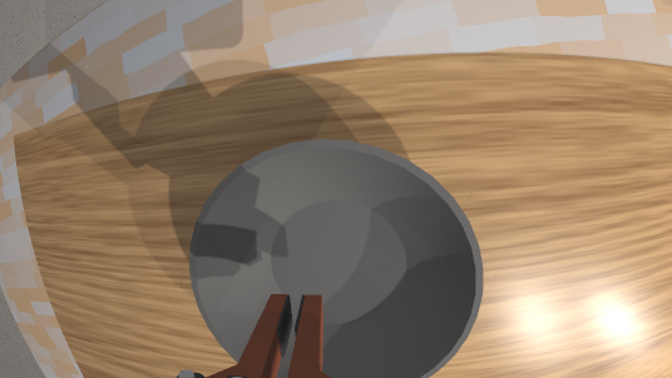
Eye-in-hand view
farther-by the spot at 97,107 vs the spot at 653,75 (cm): 4.3
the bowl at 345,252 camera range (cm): 15.0
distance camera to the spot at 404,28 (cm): 13.2
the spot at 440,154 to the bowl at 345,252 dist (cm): 6.1
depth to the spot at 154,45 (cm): 14.7
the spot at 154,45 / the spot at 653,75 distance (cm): 26.9
